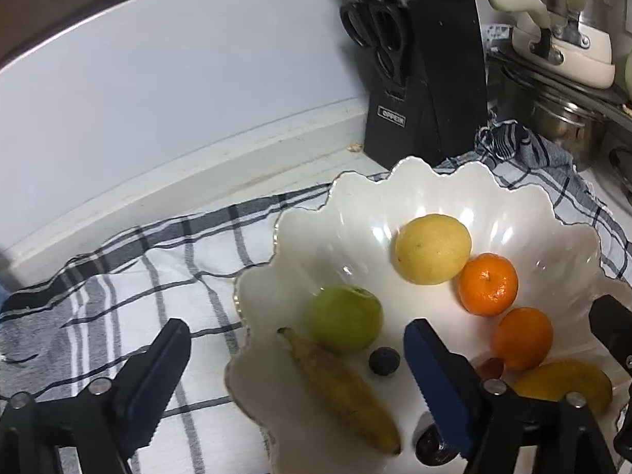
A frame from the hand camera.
Sliding the white scalloped bowl at (527, 219) over to the green apple at (345, 318) would move it in the image in this vertical direction: down.
For the black knife block at (424, 69) to end up where the white scalloped bowl at (527, 219) is, the camera-frame move is 7.9 centimeters to the right, 14.4 centimeters down and 3.1 centimeters back.
For the white scalloped bowl at (527, 219) to get to the brownish banana at (342, 393), it must be dragged across the image to the left.
The side of the image the white scalloped bowl at (527, 219) must move toward to reach the green apple at (345, 318) is the left.
The depth of the black knife block at (424, 69) relative to the brownish banana at (342, 393), from the camera's perspective: farther.
The way the black knife block at (424, 69) must go, vertically in the frame, to land at the lemon at (433, 249) is down.
With the camera unmoved, the horizontal direction the lemon at (433, 249) must move in to be centred is left.
Toward the white scalloped bowl at (527, 219), the brownish banana at (342, 393) must move in the image in this vertical direction: up.
